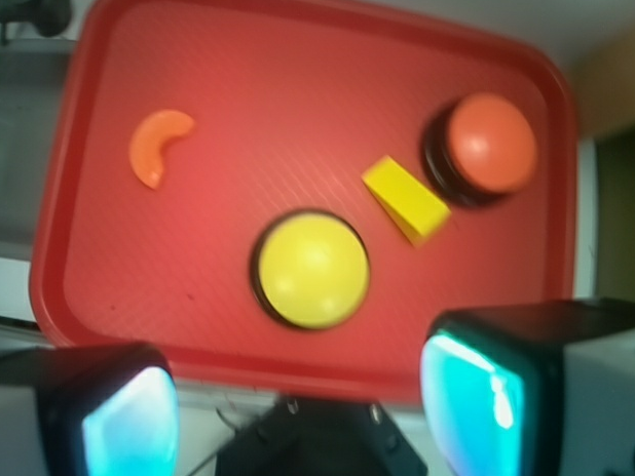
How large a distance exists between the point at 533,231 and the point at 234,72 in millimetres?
279

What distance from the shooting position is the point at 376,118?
0.27 metres

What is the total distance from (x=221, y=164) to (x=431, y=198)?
0.16 meters

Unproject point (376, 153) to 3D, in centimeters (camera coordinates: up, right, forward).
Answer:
(6.7, 4.7, 27.0)

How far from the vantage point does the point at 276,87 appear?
26.4 centimetres

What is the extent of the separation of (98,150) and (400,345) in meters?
0.27

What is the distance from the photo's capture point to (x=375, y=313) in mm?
257

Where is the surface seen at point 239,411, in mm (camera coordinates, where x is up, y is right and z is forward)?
(-128, -57, 242)

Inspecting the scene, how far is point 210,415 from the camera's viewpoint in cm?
24.1

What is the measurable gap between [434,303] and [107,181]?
0.26 metres

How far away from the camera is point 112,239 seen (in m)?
0.23

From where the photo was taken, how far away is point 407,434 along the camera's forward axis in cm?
25.1

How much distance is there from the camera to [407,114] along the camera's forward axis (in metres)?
0.28

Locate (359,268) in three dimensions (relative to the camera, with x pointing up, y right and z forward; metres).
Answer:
(-0.021, 0.029, 0.236)

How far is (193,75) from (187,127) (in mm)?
47

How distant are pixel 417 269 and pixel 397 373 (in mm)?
81

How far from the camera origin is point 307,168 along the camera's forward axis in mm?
260

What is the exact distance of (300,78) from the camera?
26.8 cm
